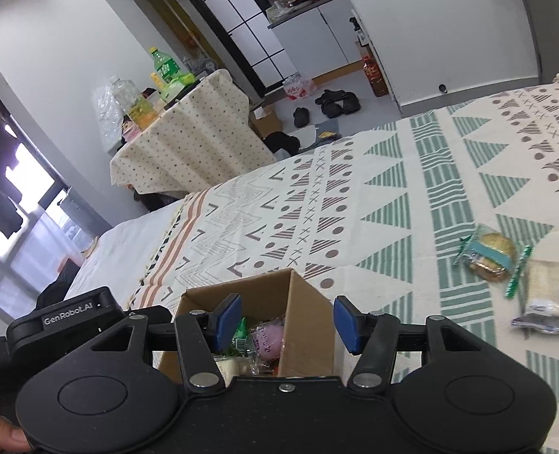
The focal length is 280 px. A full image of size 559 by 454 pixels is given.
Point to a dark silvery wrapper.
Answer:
(545, 321)

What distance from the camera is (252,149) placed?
93.1 cm

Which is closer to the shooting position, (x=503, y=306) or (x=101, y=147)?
(x=503, y=306)

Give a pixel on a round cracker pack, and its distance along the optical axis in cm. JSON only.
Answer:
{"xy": [493, 256], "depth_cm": 20.9}

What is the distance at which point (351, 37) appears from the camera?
198.5 cm

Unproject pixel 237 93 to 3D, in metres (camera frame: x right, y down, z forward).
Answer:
(-0.153, -0.486, 0.919)

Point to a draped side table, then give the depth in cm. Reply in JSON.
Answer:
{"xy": [182, 137], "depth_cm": 80.8}

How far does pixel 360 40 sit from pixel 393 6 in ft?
1.456

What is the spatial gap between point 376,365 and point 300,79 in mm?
2635

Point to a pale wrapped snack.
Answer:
(548, 282)

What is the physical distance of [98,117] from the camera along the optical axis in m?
1.427

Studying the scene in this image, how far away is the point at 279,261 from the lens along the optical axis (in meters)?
0.410

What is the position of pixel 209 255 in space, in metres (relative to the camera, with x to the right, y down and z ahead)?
(-0.140, 0.056, 0.539)

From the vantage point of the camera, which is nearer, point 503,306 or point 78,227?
point 503,306

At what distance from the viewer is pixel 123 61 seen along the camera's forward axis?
1333 millimetres

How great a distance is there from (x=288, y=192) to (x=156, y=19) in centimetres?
325.4

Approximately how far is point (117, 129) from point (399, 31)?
1.701 metres

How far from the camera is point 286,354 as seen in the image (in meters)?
0.183

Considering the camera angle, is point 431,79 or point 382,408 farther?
point 431,79

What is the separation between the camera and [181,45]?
2579mm

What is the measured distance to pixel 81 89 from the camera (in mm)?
1305
